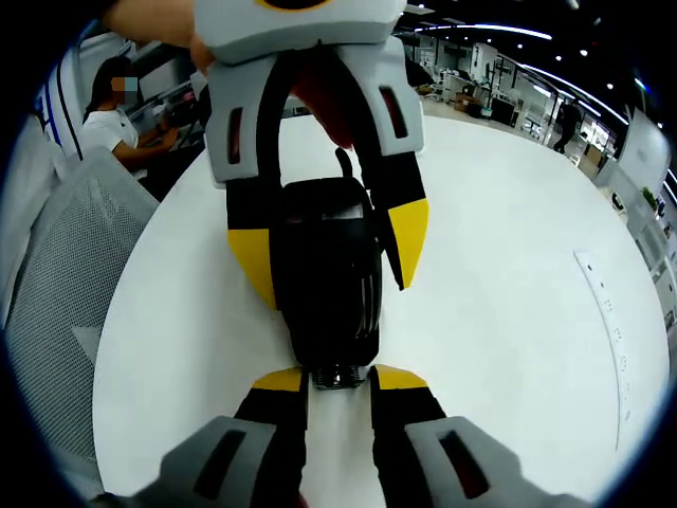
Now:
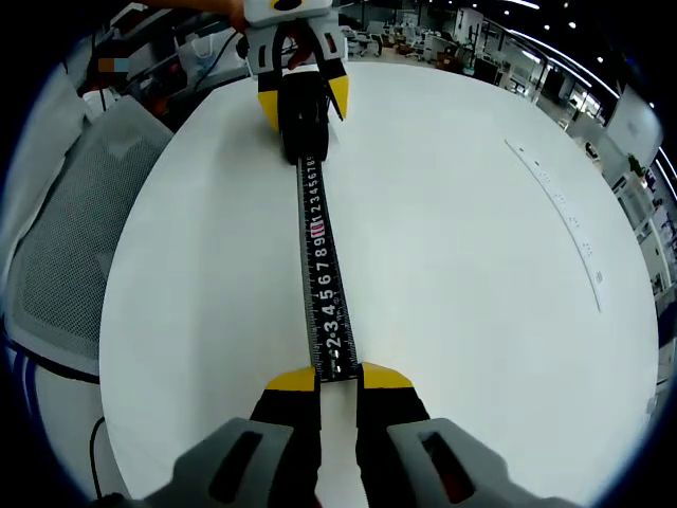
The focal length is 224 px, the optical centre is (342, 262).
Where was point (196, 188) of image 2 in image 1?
[170, 353]
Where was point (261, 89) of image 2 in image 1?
[241, 224]
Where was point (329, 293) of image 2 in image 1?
out of view
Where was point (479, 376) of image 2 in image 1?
out of view
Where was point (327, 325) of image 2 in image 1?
out of view
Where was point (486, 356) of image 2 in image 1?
out of view
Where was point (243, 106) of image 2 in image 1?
hidden
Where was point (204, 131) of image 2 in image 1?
[187, 220]
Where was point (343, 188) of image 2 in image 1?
hidden
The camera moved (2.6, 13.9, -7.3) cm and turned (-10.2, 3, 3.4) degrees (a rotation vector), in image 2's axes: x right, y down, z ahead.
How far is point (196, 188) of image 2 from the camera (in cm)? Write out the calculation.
In image 1: (170, 353)
Lens distortion: too large to triangulate
Estimated depth: about 20.3 cm
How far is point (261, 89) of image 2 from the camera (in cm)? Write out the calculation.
In image 1: (241, 224)
Lens distortion: too large to triangulate
Estimated depth: about 16.1 cm
